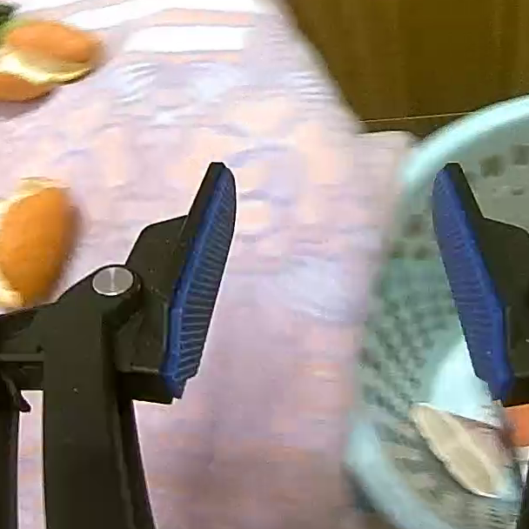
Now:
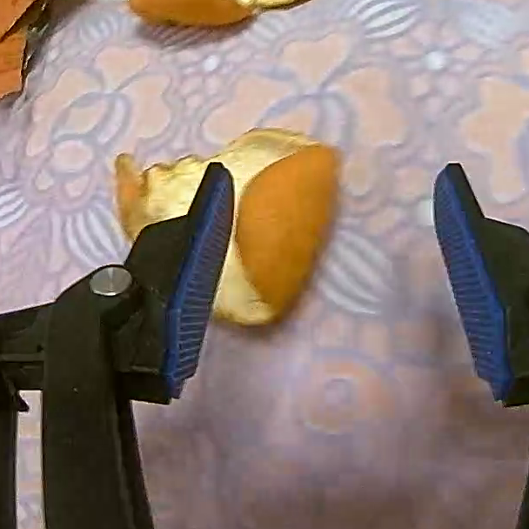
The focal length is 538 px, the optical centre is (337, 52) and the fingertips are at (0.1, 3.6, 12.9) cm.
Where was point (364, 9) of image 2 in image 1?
[119, 79]
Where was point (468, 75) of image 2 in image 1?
[184, 126]
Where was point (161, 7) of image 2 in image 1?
out of view
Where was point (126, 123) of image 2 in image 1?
out of view
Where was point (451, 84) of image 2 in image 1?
[169, 135]
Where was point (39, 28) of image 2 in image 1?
out of view
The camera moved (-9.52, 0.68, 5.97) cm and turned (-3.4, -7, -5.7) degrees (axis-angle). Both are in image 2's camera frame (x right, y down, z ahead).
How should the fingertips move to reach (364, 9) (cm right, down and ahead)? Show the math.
Same point in image 1: (119, 79)
Lens distortion: too large to triangulate
Depth by eye ≈ 23.0 cm
Right of the camera = (x - centre x) × depth / focal length = (364 - 337) × 23.0 / 538 = 1.2 cm
Down from the camera = (y - centre y) × depth / focal length = (9 - 52) × 23.0 / 538 = -1.8 cm
From the fingertips = (right, down, depth) - fingertips = (1.2, -1.8, 23.0) - (0.1, 3.6, 12.9) = (1.1, -5.4, 10.1) cm
Between the fingers? no
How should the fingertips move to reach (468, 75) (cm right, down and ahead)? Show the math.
Same point in image 1: (184, 126)
Lens distortion: small
Without the rotation = (184, 126) rotated by (3.4, 7, 5.7) degrees = (249, 80)
Shift in x = 249 - 468 = -219 px
Pixels from centre = 249 - 337 = -88 px
Depth = (focal length × move right - pixels from centre × move ahead) / shift = (538 × (-9.52) - (-88) × 5.97) / (-219) = (-5121.76 - (-525.36)) / (-219) = -4596.4 / (-219) = 21.0 cm
Right of the camera = (x - centre x) × depth / focal length = (468 - 337) × 21.0 / 538 = 5.1 cm
Down from the camera = (y - centre y) × depth / focal length = (75 - 52) × 21.0 / 538 = 0.9 cm
From the fingertips = (right, down, depth) - fingertips = (5.1, 0.9, 21.0) - (0.1, 3.6, 12.9) = (5.0, -2.7, 8.1) cm
Between the fingers? no
